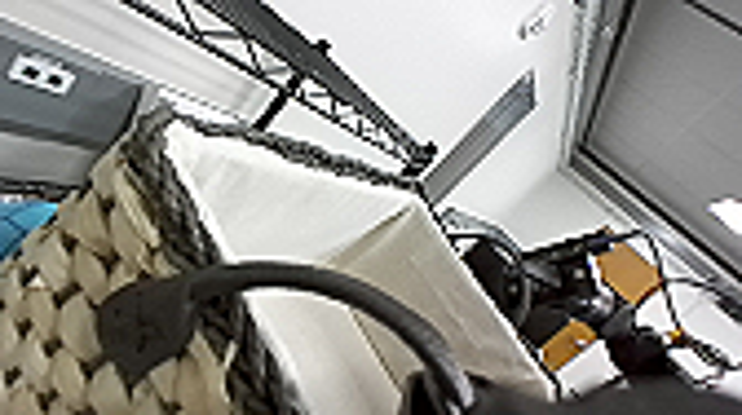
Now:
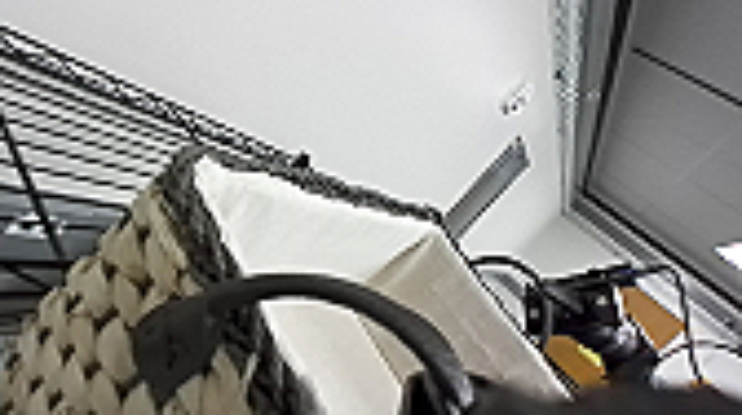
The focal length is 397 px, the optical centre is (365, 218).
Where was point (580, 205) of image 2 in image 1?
[576, 161]
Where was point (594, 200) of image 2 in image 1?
[589, 157]
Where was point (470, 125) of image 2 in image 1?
[486, 45]
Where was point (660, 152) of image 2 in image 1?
[666, 101]
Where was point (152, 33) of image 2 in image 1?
out of view
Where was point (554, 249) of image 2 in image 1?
[547, 205]
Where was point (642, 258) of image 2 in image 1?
[633, 215]
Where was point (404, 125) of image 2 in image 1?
[422, 31]
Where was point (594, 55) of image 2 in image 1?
out of view
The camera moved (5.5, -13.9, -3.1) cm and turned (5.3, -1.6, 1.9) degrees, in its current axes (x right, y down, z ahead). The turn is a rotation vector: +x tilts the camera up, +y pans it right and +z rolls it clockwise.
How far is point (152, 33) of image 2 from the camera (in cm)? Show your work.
Match in image 1: out of view, so can't triangulate
Depth by eye ≈ 54.0 cm
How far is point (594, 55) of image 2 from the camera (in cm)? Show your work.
Match in image 1: out of view, so can't triangulate
Depth by eye ≈ 152.4 cm
